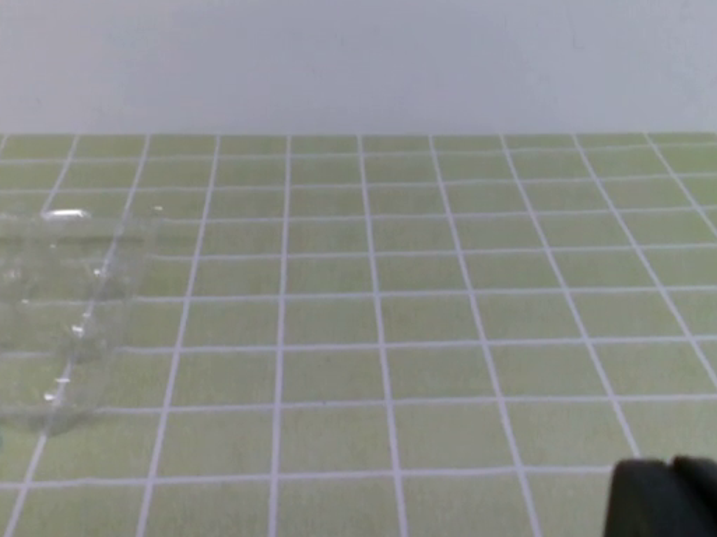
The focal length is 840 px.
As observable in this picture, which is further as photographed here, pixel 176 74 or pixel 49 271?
pixel 176 74

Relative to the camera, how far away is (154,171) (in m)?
0.535

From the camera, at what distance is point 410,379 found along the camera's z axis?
38.0cm

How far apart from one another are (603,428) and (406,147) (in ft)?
0.874

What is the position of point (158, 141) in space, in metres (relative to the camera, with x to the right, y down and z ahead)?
(-0.135, -0.086, 0.567)

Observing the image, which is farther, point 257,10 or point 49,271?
point 257,10

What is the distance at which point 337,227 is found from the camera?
486mm

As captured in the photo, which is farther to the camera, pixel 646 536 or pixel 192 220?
pixel 192 220

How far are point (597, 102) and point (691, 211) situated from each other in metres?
0.111

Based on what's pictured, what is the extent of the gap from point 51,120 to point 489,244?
0.312 metres

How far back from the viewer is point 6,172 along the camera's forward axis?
52.9 cm

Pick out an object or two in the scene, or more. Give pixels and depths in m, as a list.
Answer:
- tray (7, 316): 0.409 m

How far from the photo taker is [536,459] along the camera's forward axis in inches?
13.58

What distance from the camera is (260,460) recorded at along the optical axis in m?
0.338

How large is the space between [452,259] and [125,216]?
19.2 centimetres

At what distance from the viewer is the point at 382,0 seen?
0.532m

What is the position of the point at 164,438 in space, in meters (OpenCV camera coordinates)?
(-0.081, 0.071, 0.346)

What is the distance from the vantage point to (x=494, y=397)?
14.66 inches
